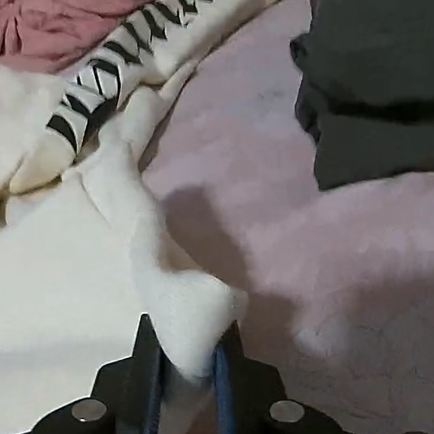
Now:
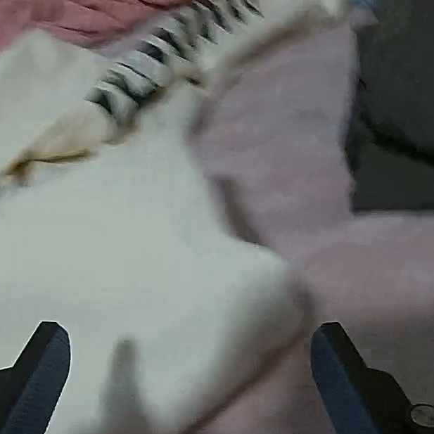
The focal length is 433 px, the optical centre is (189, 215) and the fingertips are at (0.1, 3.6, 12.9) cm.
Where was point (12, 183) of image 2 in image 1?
out of view
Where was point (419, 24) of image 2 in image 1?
out of view
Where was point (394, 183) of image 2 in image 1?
[358, 150]
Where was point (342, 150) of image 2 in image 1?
[300, 126]
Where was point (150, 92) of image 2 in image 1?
[106, 106]
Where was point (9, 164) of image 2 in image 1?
out of view
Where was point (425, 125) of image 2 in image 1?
[379, 81]
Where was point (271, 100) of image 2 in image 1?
[230, 88]
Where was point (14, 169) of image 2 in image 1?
out of view
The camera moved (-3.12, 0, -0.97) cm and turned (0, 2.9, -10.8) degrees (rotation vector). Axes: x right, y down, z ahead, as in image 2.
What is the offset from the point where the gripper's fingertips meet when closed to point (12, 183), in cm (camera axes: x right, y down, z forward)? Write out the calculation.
In image 1: out of view, so can't triangulate
Estimated depth: about 30.2 cm
Right of the camera: about -13.2 cm
Down from the camera: about -2.4 cm
Offset = (right, down, depth) - fingertips = (-13.2, -2.4, 30.2) - (0.1, 3.6, 12.9) = (-13.3, -6.0, 17.3) cm
Is that point where the fingertips would close? no
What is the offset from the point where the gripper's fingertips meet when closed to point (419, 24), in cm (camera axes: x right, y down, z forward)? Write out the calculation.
In image 1: out of view, so can't triangulate
Estimated depth: about 23.8 cm
Right of the camera: about 15.3 cm
Down from the camera: about -12.7 cm
Offset = (right, down, depth) - fingertips = (15.3, -12.7, 23.8) - (0.1, 3.6, 12.9) = (15.2, -16.3, 10.9) cm
Is that point where the fingertips would close? no
